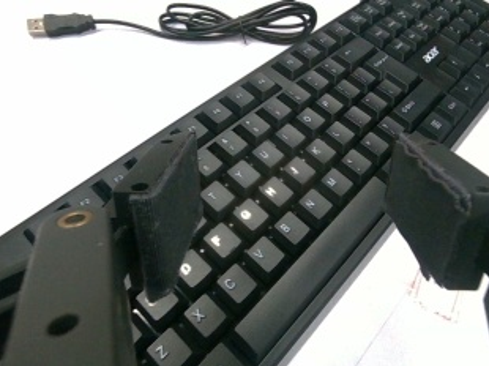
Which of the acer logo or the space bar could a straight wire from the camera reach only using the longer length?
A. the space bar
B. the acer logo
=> B
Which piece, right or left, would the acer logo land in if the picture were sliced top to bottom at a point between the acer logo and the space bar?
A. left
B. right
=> B
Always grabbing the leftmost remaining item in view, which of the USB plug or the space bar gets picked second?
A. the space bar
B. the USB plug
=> A
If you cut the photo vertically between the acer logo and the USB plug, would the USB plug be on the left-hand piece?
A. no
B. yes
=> B
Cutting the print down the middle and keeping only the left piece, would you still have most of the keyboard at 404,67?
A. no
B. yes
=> A
